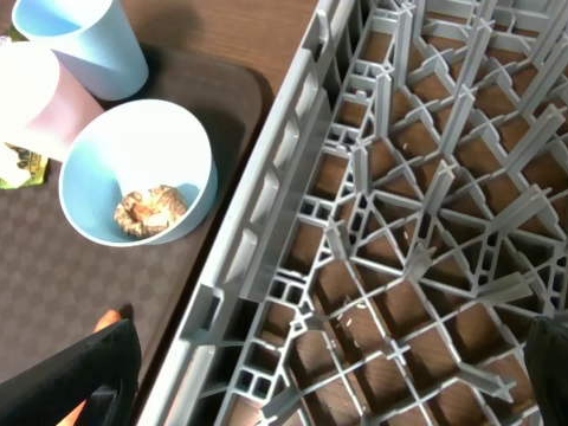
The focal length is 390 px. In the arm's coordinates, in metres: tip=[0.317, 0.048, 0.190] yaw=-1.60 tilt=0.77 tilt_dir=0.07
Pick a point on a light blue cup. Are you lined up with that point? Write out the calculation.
Light blue cup: at (142, 149)
Where the gripper would land if it went straight down: (360, 349)
Error right in the picture ≈ -0.183 m
Error up in the picture ≈ 0.158 m
Picture right, in the arm's axes = (cos(yaw), sin(yaw)) = (cos(-1.60), sin(-1.60)) = (-0.029, -1.000)
Picture up, in the arm's axes = (-sin(yaw), cos(yaw)) = (1.000, -0.029)
Move = error right × picture right + error up × picture up = -0.183 × (-0.029, -1.000) + 0.158 × (1.000, -0.029) = (0.163, 0.178) m
Target = tip + move = (0.317, 0.048) + (0.163, 0.178) = (0.480, 0.226) m
Distance to move = √(0.163² + 0.178²) = 0.241 m
Lined up (within 0.02 m)? 0.241 ≥ 0.02, so no
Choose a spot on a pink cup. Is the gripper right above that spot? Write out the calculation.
Pink cup: at (28, 107)
Where the gripper would land if it went straight down: (360, 349)
Error right in the picture ≈ -0.236 m
Error up in the picture ≈ 0.163 m
Picture right, in the arm's axes = (cos(yaw), sin(yaw)) = (cos(-1.60), sin(-1.60)) = (-0.029, -1.000)
Picture up, in the arm's axes = (-sin(yaw), cos(yaw)) = (1.000, -0.029)
Move = error right × picture right + error up × picture up = -0.236 × (-0.029, -1.000) + 0.163 × (1.000, -0.029) = (0.170, 0.231) m
Target = tip + move = (0.317, 0.048) + (0.170, 0.231) = (0.487, 0.279) m
Distance to move = √(0.170² + 0.231²) = 0.287 m
Lined up (within 0.02 m)? 0.287 ≥ 0.02, so no
